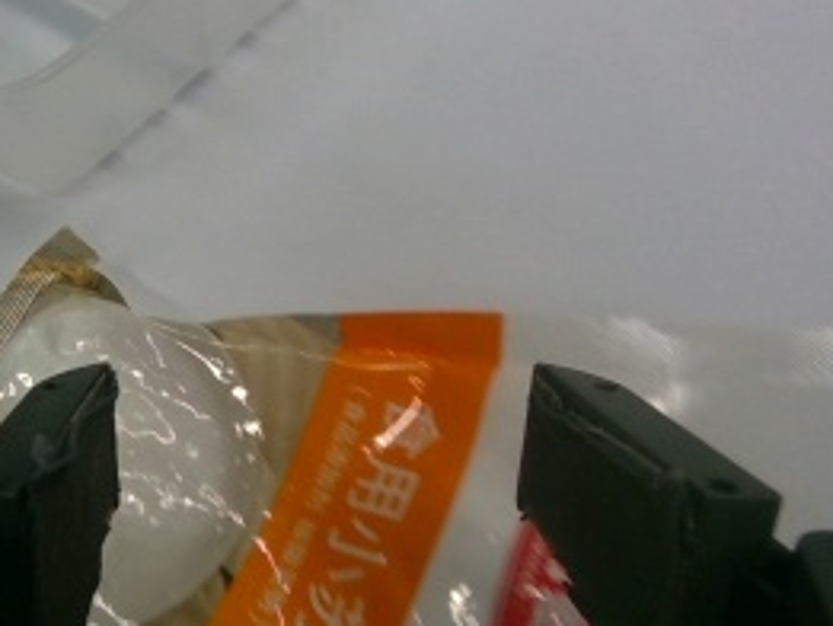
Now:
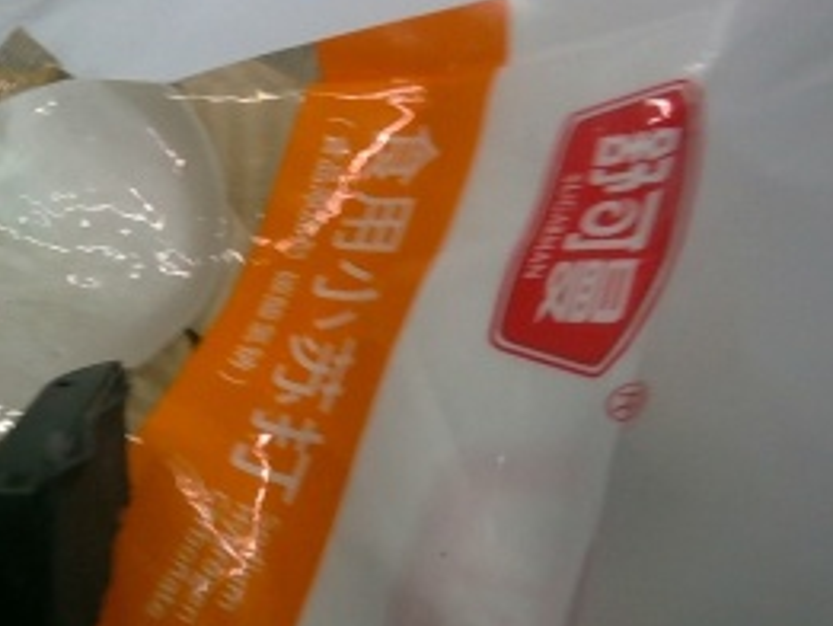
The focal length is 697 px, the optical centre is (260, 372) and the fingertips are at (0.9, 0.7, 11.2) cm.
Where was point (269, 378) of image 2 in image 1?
[292, 623]
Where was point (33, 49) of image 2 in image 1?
[78, 245]
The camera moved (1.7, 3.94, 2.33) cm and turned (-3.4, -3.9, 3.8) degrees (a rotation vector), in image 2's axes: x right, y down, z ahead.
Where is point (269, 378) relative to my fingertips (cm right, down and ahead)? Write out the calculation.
In image 1: (292, 623)
Lens distortion: small
Without the rotation = (292, 623) rotated by (3.4, 3.9, -3.8) degrees = (354, 574)
Parallax in y = 574 - 378 = 196 px
Pixels from centre = 574 - 372 = 202 px
Depth = (focal length * move down - pixels from centre * move ahead) / parallax = (697 * 3.94 - 202 * 2.33) / 196 = (2746.18 - 470.66) / 196 = 2275.52 / 196 = 11.6 cm
Right of the camera = (x - centre x) * depth / focal length = (269 - 260) * 11.6 / 697 = 0.1 cm
Down from the camera = (y - centre y) * depth / focal length = (378 - 372) * 11.6 / 697 = 0.1 cm
From the fingertips = (right, down, depth) - fingertips = (0.1, 0.1, 11.6) - (0.9, 0.7, 11.2) = (-0.8, -0.6, 0.4) cm
Would closing now pinch that exact spot? maybe
